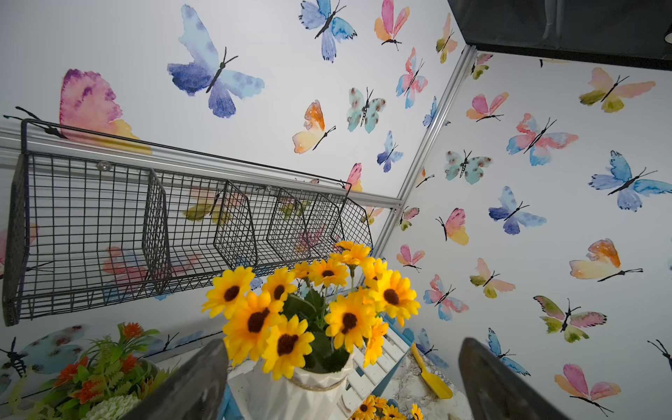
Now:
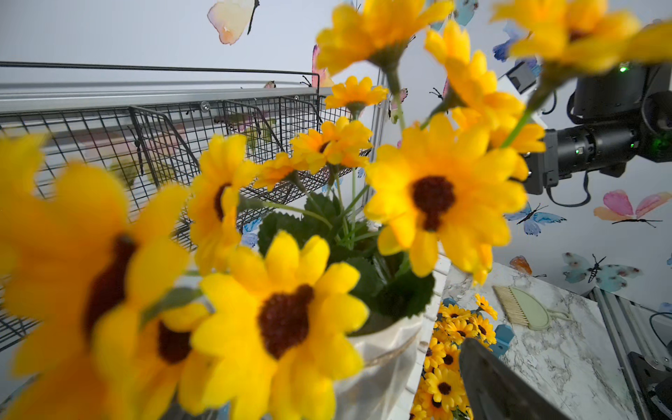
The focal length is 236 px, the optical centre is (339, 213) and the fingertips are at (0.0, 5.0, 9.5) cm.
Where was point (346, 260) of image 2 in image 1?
[312, 332]
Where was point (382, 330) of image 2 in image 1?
[319, 373]
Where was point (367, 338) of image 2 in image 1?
[311, 373]
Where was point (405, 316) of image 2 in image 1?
[332, 372]
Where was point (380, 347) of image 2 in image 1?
[315, 380]
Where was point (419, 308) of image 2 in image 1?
[339, 369]
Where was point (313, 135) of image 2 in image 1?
[322, 264]
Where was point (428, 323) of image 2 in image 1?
[353, 394]
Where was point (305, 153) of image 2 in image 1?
[315, 274]
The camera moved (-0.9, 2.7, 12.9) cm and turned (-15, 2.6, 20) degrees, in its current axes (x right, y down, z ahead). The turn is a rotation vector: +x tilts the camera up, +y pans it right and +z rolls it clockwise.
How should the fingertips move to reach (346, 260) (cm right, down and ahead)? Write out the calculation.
Match in image 1: (312, 332)
Lens distortion: small, but non-square pixels can throw off triangulation
Depth ≈ 11.4 cm
Right of the camera ≈ 0.4 cm
Down from the camera ≈ 2.1 cm
From the fingertips = (right, down, depth) - fingertips = (0.4, 2.1, 11.4) - (0.0, 5.0, 9.5) = (0.4, -2.9, 1.9) cm
Between the fingers? no
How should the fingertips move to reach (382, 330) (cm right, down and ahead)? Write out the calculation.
Match in image 1: (319, 373)
Lens distortion: small, but non-square pixels can throw off triangulation
Depth ≈ 9.8 cm
Right of the camera ≈ 1.8 cm
Down from the camera ≈ 4.5 cm
From the fingertips = (right, down, depth) - fingertips = (1.8, 4.5, 9.8) - (0.0, 5.0, 9.5) = (1.8, -0.5, 0.3) cm
Between the fingers? yes
